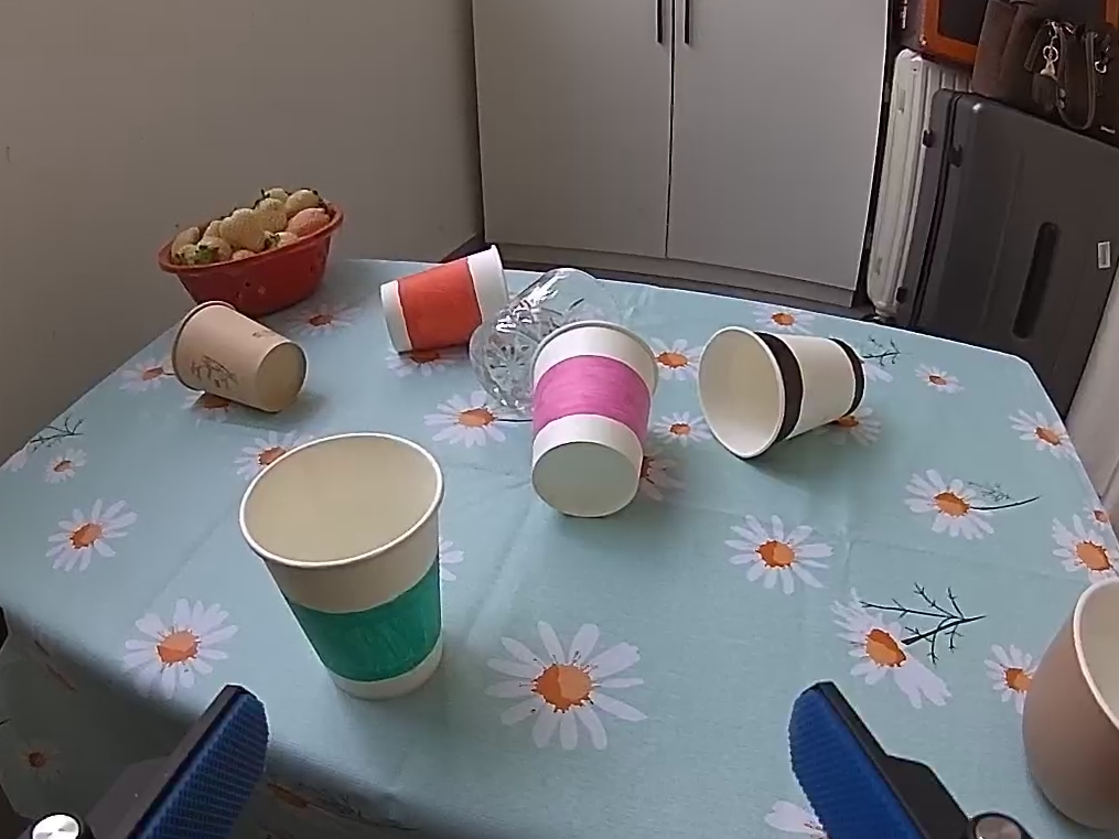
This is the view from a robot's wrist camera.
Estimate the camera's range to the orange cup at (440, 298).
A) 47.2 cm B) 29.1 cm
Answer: A) 47.2 cm
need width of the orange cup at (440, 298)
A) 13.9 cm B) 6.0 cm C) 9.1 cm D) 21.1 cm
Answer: C) 9.1 cm
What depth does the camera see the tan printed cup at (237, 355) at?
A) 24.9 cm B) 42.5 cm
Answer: B) 42.5 cm
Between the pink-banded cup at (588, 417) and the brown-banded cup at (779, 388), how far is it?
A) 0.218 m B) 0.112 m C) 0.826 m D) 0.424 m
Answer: B) 0.112 m
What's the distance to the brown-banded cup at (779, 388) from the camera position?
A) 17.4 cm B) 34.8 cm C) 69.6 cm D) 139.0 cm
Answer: B) 34.8 cm
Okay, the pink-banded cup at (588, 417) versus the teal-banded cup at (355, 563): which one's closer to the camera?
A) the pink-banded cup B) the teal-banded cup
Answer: B) the teal-banded cup
